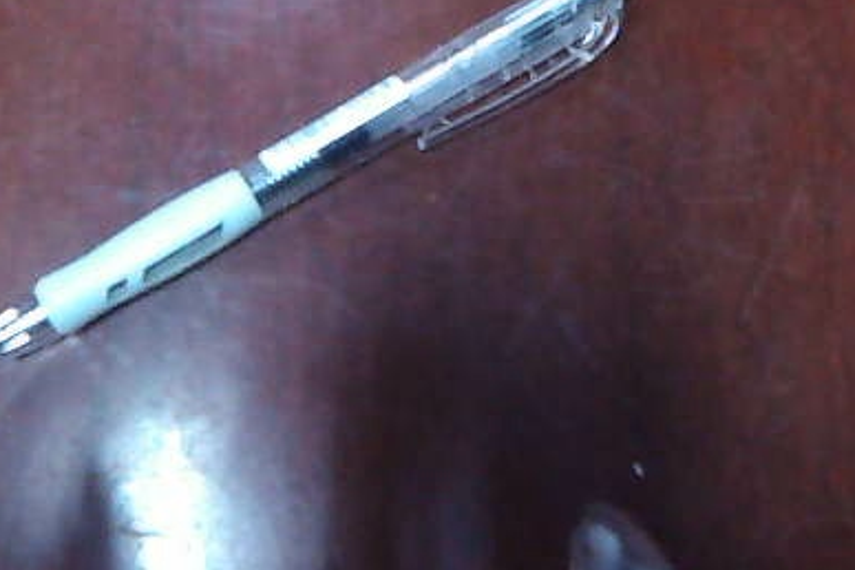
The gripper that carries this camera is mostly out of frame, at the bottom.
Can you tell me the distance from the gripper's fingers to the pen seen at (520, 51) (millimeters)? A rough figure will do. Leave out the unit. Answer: 116
